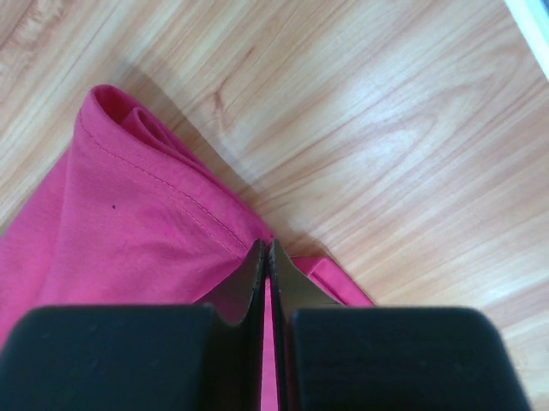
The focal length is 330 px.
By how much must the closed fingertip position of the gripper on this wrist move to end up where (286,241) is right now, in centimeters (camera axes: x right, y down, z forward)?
(0.9, -0.2, 1.5)

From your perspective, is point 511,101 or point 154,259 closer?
point 511,101

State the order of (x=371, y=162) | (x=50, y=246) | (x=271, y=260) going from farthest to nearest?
(x=50, y=246) > (x=371, y=162) > (x=271, y=260)

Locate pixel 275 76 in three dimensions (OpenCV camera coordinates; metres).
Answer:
(0.002, -0.050, 0.131)

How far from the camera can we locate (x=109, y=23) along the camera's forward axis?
12.7 cm

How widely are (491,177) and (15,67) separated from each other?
207 mm

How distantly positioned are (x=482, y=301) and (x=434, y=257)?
0.130 ft

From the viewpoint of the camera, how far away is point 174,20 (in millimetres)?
125

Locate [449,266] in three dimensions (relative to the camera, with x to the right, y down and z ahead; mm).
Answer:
(89, 31, 163)

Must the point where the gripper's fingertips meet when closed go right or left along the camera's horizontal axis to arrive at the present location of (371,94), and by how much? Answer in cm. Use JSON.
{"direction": "right", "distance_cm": 4.1}

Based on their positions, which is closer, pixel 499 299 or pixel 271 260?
pixel 271 260

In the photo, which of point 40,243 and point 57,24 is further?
point 40,243

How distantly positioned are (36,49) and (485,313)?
0.802ft

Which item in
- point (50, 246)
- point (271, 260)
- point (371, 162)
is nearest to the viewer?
point (271, 260)

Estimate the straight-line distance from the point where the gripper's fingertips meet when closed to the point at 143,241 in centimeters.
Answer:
6.0

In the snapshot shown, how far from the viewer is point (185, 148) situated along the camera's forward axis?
144mm

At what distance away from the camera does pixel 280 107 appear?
0.447 feet

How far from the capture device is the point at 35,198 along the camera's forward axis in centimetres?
16.1

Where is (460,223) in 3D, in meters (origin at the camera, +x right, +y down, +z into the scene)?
(0.088, 0.009, 0.152)

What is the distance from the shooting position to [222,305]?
0.258ft

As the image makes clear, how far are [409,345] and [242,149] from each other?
122 millimetres

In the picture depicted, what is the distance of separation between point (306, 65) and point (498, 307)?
15.6cm

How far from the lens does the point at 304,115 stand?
0.137m

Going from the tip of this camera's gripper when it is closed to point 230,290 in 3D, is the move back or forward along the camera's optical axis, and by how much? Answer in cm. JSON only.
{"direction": "back", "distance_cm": 6.0}

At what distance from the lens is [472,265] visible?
0.162 metres

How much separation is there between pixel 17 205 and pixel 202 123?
109 millimetres

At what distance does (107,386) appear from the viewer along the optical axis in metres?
0.030
